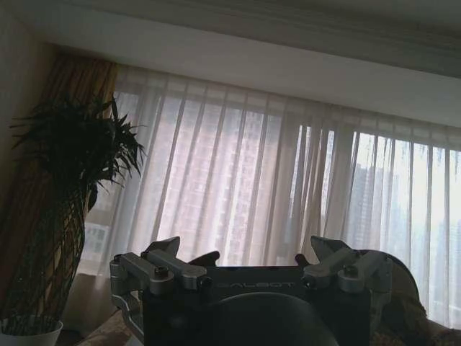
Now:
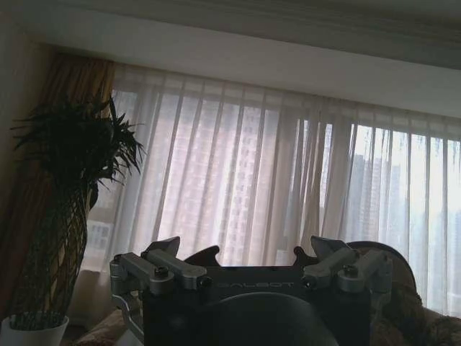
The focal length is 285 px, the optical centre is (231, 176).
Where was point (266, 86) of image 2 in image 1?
[269, 92]
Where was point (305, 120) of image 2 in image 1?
[308, 127]
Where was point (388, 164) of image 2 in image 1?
[390, 173]
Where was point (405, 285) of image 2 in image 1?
[409, 296]
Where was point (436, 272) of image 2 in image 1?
[438, 283]
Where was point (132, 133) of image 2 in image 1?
[133, 135]
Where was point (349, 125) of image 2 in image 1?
[352, 132]
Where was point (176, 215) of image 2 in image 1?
[175, 219]
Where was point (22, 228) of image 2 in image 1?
[18, 229]
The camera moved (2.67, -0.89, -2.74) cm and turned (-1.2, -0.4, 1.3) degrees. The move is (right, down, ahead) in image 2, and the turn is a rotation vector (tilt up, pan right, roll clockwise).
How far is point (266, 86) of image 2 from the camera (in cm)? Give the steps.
Same point in image 1: (269, 92)
Lens distortion: small
Corrected for the turn = (269, 92) rotated by (1.2, 0.4, -1.3) degrees = (269, 85)
Parallax in x = 269 − 266 = 3 px, too small to triangulate
Depth ≈ 252.8 cm
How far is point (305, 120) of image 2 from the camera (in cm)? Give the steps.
Same point in image 1: (308, 127)
Lens distortion: small
Corrected for the turn = (308, 127) rotated by (1.2, 0.4, -1.3) degrees = (309, 119)
Parallax in x = 309 − 305 = 4 px, too small to triangulate
Depth ≈ 263.7 cm
